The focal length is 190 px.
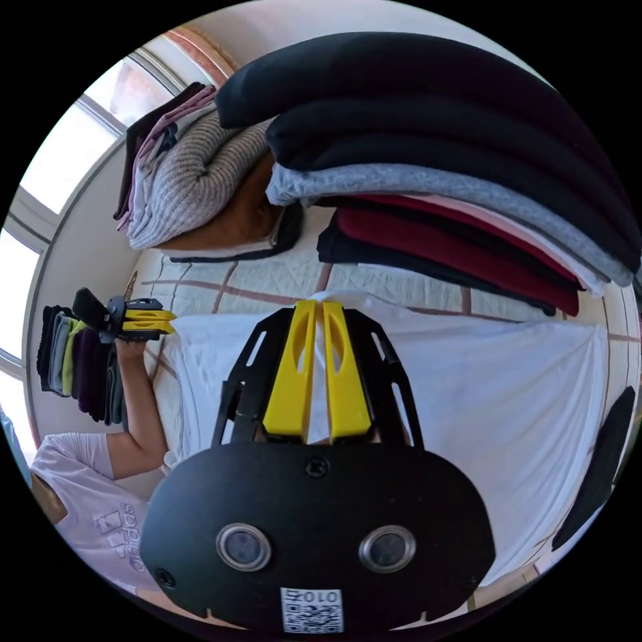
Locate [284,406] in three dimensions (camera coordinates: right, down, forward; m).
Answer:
(-0.014, 0.029, 0.065)

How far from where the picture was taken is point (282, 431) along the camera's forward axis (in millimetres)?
59

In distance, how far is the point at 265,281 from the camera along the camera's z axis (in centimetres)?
28.0

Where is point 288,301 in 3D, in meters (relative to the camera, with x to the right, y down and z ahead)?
(-0.047, -0.037, 0.257)

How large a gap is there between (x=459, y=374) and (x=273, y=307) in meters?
0.25

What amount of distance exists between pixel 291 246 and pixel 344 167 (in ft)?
0.64

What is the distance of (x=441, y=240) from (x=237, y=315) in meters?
0.28

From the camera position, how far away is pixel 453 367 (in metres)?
0.17

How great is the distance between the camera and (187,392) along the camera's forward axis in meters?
0.28

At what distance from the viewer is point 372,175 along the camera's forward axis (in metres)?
0.09

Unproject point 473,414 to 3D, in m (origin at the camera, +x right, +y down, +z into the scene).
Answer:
(0.162, 0.093, 0.150)

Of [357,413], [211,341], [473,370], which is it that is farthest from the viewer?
[211,341]

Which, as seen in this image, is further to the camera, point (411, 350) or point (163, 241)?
point (163, 241)

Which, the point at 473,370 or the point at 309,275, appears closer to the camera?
the point at 473,370

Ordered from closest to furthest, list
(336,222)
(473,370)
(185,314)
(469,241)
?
(469,241), (473,370), (336,222), (185,314)

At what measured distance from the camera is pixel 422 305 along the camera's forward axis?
199 mm

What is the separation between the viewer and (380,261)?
0.21m

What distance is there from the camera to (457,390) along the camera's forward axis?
0.16 m

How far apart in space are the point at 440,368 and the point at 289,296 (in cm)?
21.0

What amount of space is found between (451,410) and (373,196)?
0.22 m

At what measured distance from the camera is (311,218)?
0.931ft

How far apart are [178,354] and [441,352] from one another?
17.64 inches
